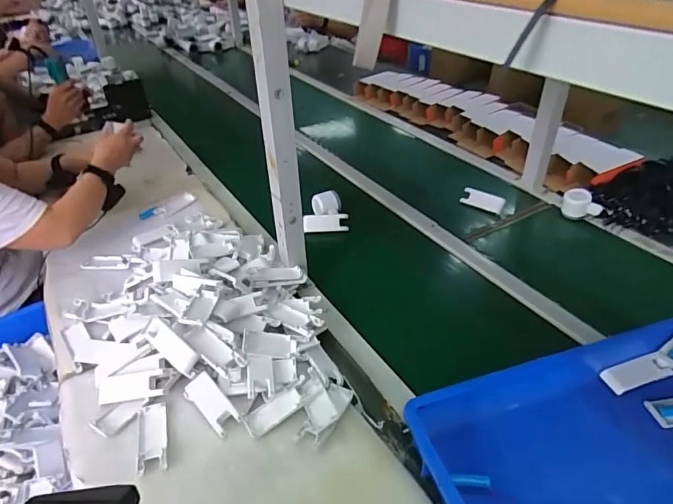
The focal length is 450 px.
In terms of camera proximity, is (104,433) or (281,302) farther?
(281,302)

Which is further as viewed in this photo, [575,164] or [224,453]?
[575,164]

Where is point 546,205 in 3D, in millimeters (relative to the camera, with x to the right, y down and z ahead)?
(524, -116, 1129)

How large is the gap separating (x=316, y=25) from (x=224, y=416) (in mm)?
2172

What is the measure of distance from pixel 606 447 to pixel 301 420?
16.35 inches

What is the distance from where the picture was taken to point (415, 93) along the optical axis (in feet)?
5.54

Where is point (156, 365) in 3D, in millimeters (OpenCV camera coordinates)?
(-274, 173, 690)

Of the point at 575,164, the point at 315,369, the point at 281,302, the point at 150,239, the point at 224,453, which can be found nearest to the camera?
the point at 224,453

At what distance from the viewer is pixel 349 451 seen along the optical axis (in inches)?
23.64

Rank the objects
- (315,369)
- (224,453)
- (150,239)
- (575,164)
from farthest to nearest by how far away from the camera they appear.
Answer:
(575,164)
(150,239)
(315,369)
(224,453)

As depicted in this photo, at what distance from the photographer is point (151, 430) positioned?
2.086 ft

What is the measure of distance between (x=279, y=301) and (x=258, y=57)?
1.283 feet

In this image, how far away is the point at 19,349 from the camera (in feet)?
2.96

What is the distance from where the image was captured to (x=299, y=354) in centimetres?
70.8

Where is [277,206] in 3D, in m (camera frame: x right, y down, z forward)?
(-0.103, -0.080, 0.795)

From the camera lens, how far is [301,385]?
26.31 inches

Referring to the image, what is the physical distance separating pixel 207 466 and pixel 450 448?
0.32 metres

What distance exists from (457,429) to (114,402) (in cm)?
49.3

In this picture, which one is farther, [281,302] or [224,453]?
[281,302]

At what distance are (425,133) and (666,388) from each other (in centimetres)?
102.8

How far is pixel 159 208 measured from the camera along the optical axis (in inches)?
43.16

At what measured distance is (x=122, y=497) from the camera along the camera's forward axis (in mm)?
322

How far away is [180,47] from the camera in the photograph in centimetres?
233.9
